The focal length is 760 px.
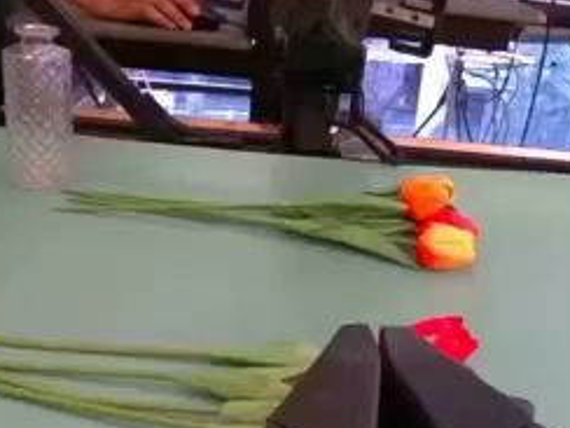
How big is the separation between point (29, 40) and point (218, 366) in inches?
14.36

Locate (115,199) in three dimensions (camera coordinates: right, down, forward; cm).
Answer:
(-13.9, -1.1, 63.5)

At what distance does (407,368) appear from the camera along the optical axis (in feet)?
0.29

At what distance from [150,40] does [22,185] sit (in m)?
0.50

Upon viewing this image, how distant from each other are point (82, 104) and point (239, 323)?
46.5 cm

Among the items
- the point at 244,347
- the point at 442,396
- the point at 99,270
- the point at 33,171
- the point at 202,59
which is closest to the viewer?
the point at 442,396

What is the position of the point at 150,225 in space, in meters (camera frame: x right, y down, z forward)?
(-0.105, 0.009, 0.604)

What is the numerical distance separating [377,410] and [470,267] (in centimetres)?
51.0

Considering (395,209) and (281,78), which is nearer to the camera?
(395,209)

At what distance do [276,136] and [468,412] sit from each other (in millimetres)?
741

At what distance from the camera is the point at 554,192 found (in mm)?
754

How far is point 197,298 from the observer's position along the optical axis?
49.7cm

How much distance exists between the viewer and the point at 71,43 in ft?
2.38

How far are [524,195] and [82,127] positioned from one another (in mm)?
455

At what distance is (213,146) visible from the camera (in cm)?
76.9

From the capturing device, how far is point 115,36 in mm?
1111

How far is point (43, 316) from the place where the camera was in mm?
462

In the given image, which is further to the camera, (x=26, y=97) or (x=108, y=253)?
(x=26, y=97)

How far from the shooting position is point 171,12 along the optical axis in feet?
3.71

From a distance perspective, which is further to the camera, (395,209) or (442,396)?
(395,209)

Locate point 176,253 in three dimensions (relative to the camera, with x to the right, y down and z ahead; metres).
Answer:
(-0.078, 0.029, 0.556)

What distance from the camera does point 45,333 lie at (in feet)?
1.46

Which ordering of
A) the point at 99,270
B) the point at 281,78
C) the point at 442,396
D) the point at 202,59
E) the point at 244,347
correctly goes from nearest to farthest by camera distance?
1. the point at 442,396
2. the point at 244,347
3. the point at 99,270
4. the point at 281,78
5. the point at 202,59
